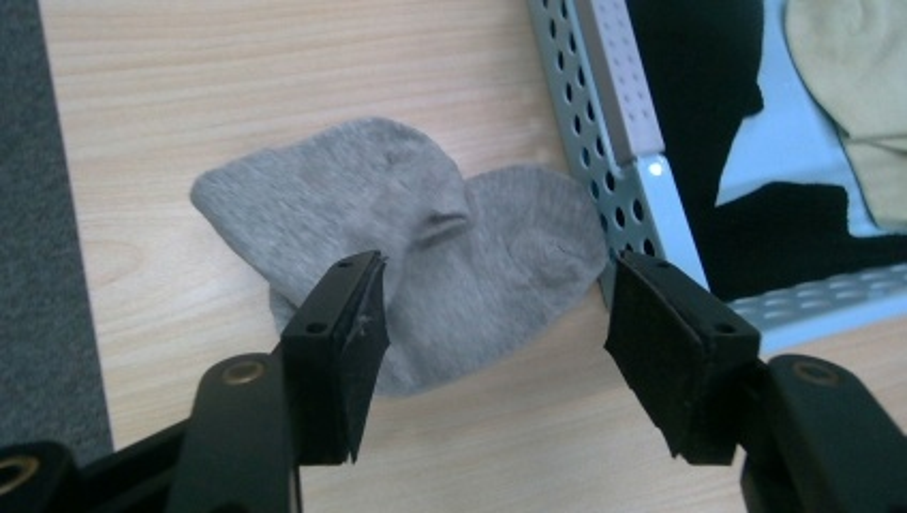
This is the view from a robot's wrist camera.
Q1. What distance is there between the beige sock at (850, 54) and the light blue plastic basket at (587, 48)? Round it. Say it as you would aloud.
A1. twenty centimetres

